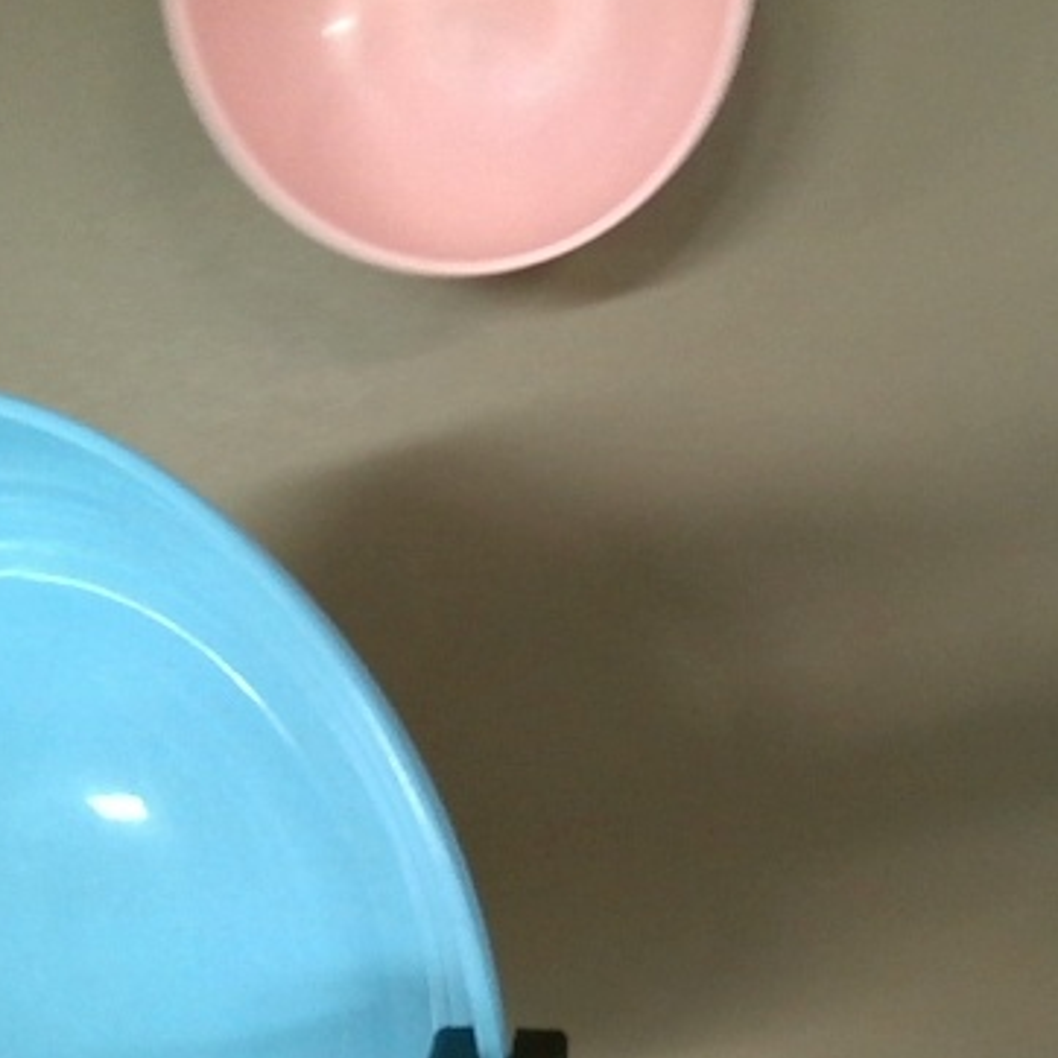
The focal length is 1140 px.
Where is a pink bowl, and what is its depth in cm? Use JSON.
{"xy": [460, 115], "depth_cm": 30.1}
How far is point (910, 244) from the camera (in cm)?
31.4
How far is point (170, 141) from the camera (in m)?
0.32
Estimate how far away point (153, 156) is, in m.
0.32
